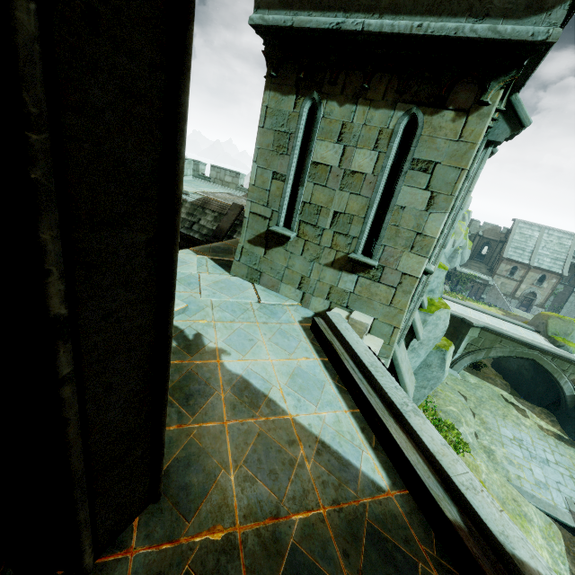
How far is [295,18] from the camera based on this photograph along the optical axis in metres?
4.18

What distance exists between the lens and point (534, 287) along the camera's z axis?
152 feet

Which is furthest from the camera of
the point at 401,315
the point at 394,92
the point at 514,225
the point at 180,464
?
the point at 514,225

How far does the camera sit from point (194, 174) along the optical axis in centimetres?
1930

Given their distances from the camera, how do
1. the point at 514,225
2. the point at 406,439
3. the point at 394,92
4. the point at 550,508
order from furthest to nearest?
1. the point at 514,225
2. the point at 550,508
3. the point at 394,92
4. the point at 406,439

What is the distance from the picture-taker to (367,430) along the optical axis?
3248 mm

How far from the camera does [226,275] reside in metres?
6.22

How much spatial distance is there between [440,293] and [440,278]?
200 centimetres

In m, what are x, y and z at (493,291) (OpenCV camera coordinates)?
(33.64, 0.66, 46.91)

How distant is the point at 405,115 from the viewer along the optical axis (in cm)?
408

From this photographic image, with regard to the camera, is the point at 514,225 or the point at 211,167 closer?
the point at 211,167

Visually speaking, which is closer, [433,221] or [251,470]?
[251,470]

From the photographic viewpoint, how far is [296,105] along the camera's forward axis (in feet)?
15.7

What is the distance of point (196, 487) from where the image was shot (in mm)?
2342

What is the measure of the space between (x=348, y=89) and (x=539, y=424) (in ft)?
89.4

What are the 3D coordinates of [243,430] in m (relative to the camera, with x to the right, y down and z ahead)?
(-0.44, 1.45, 2.91)

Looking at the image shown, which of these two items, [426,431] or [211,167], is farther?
[211,167]

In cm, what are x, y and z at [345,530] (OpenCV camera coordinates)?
(46, 194, 230)

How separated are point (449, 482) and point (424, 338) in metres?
11.9

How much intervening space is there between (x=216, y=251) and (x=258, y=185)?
9.27ft

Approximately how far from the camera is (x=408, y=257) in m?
4.61

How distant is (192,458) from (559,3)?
584 centimetres

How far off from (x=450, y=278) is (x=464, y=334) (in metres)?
34.9
